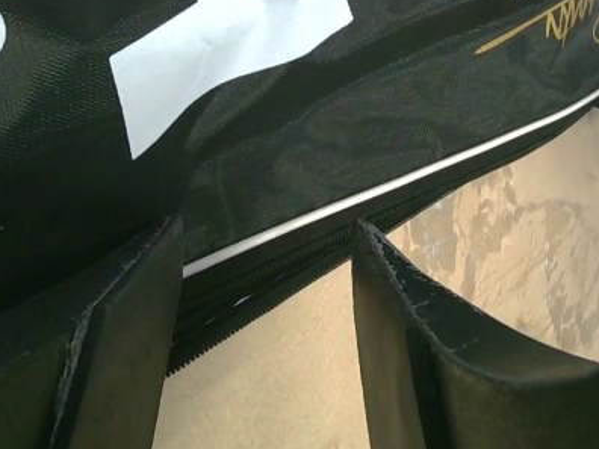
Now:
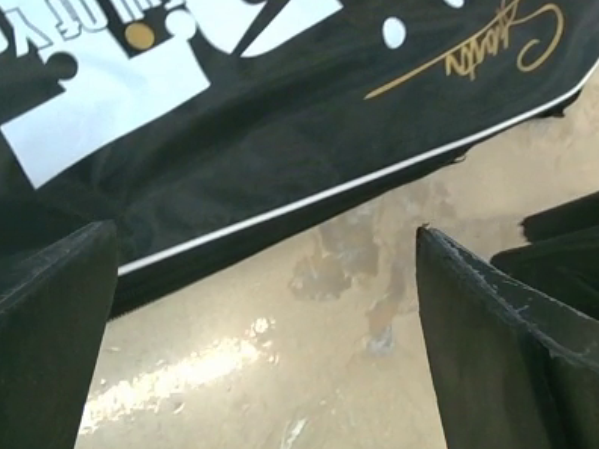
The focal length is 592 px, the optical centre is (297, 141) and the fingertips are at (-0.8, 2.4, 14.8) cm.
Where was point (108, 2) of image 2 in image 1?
out of view
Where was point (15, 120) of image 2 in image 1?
[133, 44]
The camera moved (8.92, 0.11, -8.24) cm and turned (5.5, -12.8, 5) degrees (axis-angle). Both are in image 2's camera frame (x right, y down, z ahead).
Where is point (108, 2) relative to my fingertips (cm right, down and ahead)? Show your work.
In image 1: out of view, so can't triangulate
Depth: about 22.9 cm
Right of the camera = (x - centre x) * depth / focal length = (108 - 297) * 22.9 / 592 = -7.3 cm
Down from the camera = (y - centre y) * depth / focal length = (2 - 141) * 22.9 / 592 = -5.4 cm
From the fingertips = (right, down, depth) - fingertips = (-7.3, -5.4, 22.9) - (-0.8, 2.4, 14.8) = (-6.5, -7.8, 8.1) cm
Between the fingers? no
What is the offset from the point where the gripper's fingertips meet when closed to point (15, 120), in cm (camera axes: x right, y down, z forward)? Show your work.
In image 1: (133, 44)
Lens distortion: small
With the camera's turn undone = (133, 44) rotated by (-5.5, 12.8, -5) degrees = (265, 113)
Parallax in x = 265 - 15 = 250 px
Pixels from centre = 265 - 297 = -32 px
Depth = (focal length * move right - pixels from centre * move ahead) / parallax = (592 * 8.92 - (-32) * (-8.24)) / 250 = (5280.64 - 263.68) / 250 = 5016.96 / 250 = 20.1 cm
Right of the camera = (x - centre x) * depth / focal length = (15 - 297) * 20.1 / 592 = -9.6 cm
Down from the camera = (y - centre y) * depth / focal length = (120 - 141) * 20.1 / 592 = -0.7 cm
From the fingertips = (right, down, depth) - fingertips = (-9.6, -0.7, 20.1) - (-0.8, 2.4, 14.8) = (-8.8, -3.1, 5.3) cm
Between the fingers? no
